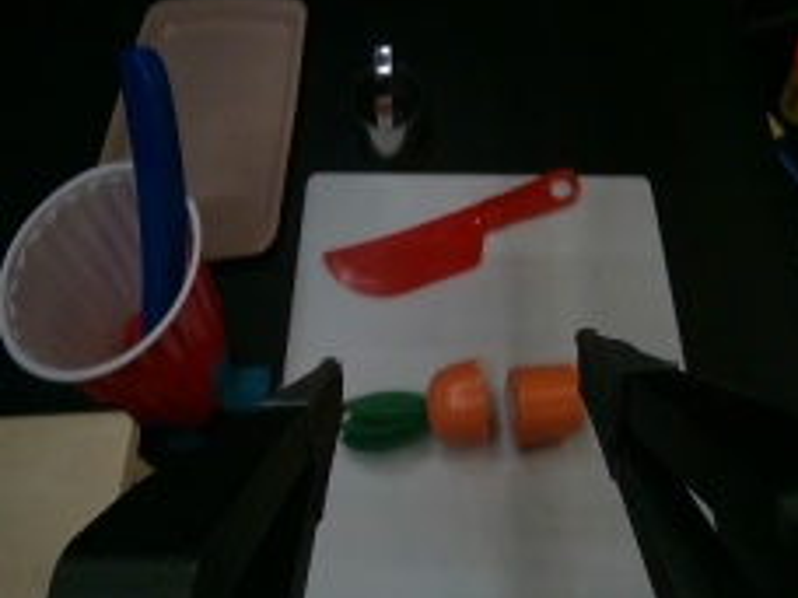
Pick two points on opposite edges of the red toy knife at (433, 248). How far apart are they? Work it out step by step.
Actual size ≈ 17.5 cm
Edges: (339, 282), (577, 197)
Size in the image = √((577 − 339)² + (282 − 197)²) = 253 px
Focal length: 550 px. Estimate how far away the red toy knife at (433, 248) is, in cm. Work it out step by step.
Depth = focal length × actual size / size in the image = 550 × 17.5 / 253 = 38.0 cm
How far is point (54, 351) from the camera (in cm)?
27.3
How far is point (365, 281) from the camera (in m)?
0.37
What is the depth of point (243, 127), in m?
0.42
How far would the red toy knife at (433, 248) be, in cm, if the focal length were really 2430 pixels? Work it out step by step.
Depth = focal length × actual size / size in the image = 2430 × 17.5 / 253 = 168.1 cm
